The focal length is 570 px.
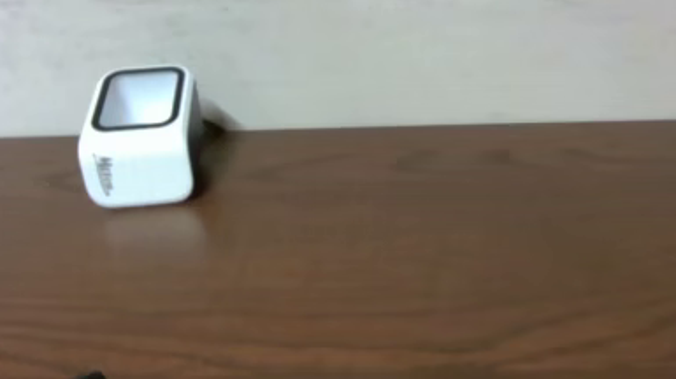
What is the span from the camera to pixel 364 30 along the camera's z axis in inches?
21.53

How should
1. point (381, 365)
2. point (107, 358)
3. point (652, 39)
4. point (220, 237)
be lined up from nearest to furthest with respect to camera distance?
1. point (381, 365)
2. point (107, 358)
3. point (220, 237)
4. point (652, 39)

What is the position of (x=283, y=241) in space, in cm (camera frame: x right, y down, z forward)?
(-3.9, 3.9, 42.6)

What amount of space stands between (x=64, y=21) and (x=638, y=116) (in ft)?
1.878

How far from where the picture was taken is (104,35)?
1.894 feet

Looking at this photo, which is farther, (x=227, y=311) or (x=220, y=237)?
(x=220, y=237)

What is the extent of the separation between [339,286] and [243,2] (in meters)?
0.307

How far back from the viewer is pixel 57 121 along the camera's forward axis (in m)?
0.627

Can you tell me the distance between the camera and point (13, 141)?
0.631 m

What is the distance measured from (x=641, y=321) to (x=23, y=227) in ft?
1.507

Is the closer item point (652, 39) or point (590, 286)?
point (590, 286)

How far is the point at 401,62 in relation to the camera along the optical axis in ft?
1.826

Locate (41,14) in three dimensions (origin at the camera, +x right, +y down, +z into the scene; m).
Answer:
(-0.279, -0.165, 0.574)

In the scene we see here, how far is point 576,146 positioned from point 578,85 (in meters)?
0.071

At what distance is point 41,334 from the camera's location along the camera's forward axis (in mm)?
362

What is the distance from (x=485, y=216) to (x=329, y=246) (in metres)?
0.122

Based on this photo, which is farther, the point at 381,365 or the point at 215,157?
the point at 215,157

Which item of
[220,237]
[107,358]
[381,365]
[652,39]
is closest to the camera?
[381,365]

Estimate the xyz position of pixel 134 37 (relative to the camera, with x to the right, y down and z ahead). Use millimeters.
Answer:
(-194, -146, 575)

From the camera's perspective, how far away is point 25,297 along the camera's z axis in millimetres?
396

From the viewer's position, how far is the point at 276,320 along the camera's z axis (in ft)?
1.151

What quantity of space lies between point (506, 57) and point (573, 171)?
5.34 inches

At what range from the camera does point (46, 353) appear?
1.134 ft
